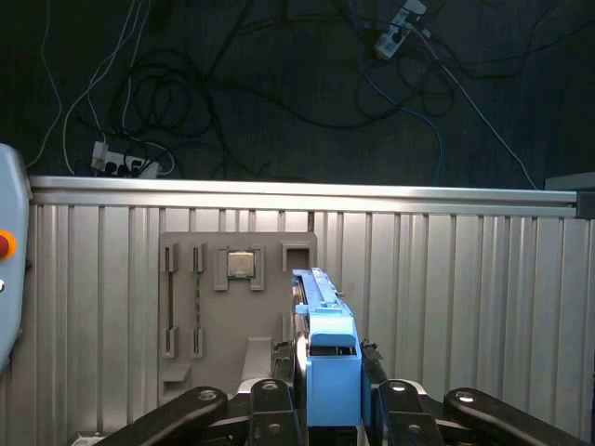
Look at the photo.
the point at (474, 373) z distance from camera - 519 millimeters
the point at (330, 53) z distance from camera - 1314 millimeters
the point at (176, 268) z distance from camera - 471 millimeters
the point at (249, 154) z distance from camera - 1311 millimeters
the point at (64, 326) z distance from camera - 485 millimeters
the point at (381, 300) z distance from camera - 509 millimeters
